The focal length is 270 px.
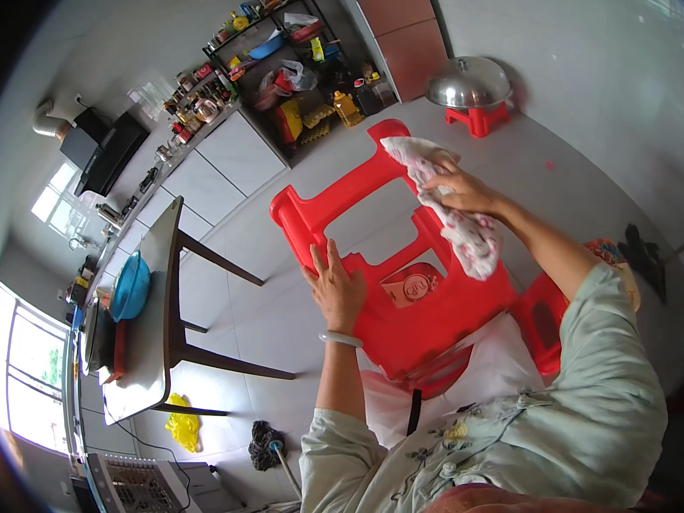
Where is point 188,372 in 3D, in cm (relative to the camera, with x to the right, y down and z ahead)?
(-130.3, 93.3, 176.9)

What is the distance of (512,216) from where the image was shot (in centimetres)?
32.1

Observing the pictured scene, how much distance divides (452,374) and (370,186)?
71.7cm

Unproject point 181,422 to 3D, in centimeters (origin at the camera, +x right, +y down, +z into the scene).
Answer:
(-127.7, 123.5, 144.4)

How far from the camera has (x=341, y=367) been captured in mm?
366

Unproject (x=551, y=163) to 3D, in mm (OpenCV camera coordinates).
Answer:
(1292, -601, 1199)

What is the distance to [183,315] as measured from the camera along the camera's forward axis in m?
1.951

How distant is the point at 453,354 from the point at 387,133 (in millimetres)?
487

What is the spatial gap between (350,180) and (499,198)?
0.272m

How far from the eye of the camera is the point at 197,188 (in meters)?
2.678

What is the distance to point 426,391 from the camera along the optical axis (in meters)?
0.845

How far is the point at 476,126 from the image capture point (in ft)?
4.609

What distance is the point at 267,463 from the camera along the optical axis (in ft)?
3.608

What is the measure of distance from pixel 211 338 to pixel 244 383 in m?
0.456

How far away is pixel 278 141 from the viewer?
81.19 inches

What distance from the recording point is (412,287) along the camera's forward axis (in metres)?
0.711

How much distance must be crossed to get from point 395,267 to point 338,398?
1.582 feet
